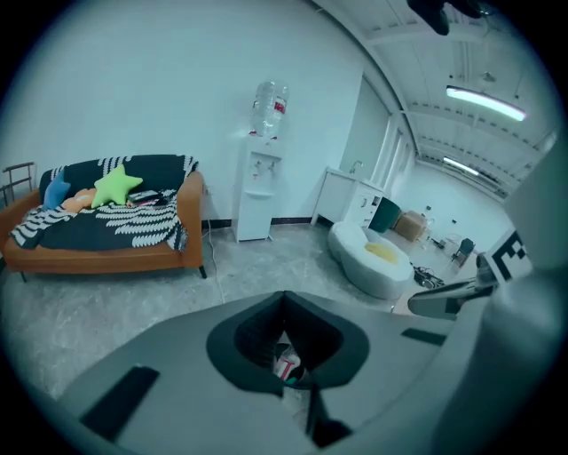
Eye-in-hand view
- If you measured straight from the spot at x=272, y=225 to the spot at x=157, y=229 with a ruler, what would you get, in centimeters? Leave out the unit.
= 120.3
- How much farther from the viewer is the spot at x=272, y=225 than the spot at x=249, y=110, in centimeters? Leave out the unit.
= 71.2
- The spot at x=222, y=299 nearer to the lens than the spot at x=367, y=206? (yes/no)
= yes
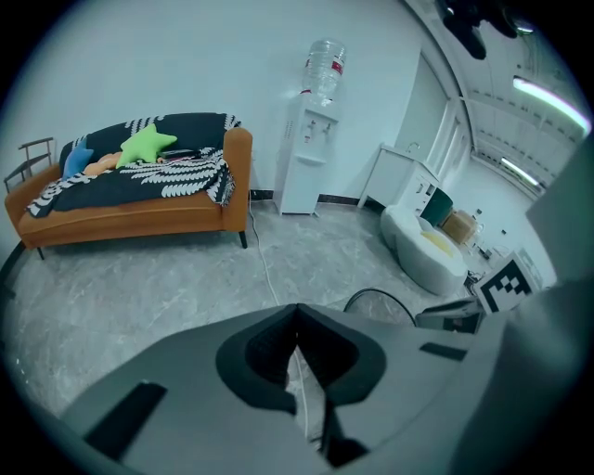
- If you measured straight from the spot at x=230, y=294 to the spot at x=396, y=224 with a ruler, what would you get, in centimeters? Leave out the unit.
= 109.4
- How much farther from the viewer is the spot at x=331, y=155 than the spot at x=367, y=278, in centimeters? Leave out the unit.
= 43.4
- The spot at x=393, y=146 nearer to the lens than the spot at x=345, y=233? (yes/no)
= no
